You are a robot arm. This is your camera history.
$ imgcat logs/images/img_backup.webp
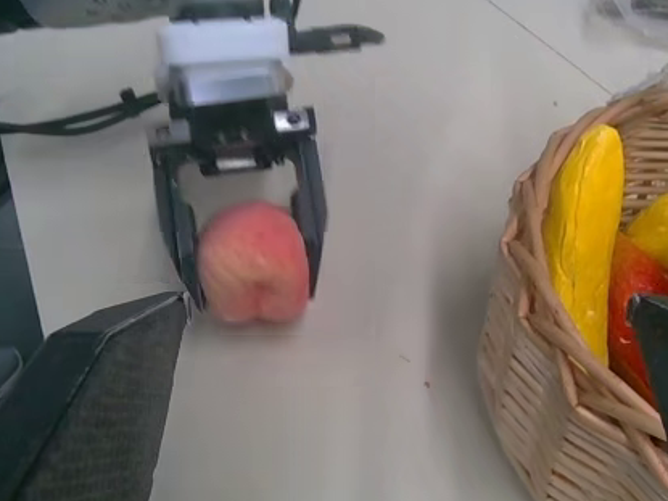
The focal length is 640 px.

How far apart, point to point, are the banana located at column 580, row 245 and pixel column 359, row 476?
~12.8 centimetres
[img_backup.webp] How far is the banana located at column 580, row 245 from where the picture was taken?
~24.0 centimetres
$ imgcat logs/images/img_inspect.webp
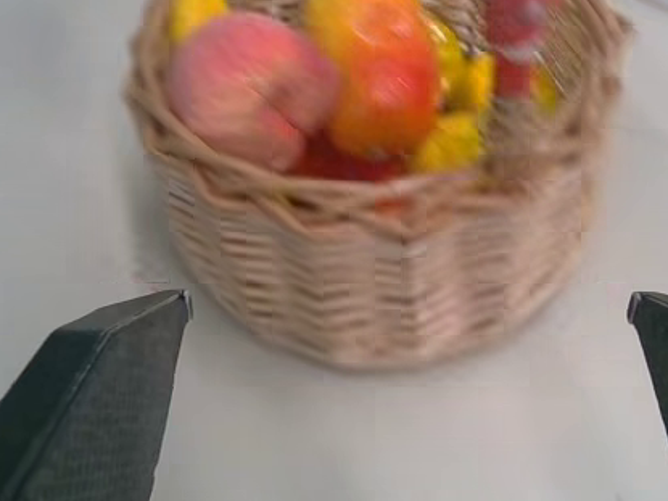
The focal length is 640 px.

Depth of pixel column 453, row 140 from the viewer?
~25.8 centimetres
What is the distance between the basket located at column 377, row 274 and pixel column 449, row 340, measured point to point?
~5.6 centimetres
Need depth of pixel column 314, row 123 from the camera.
~23.7 centimetres
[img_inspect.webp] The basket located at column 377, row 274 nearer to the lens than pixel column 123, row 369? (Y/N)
N
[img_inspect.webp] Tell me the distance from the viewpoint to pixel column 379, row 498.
~22.3 centimetres
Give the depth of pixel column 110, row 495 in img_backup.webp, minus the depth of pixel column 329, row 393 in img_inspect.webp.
-17.9 centimetres
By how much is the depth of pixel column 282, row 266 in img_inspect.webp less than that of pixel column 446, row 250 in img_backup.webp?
12.9 centimetres
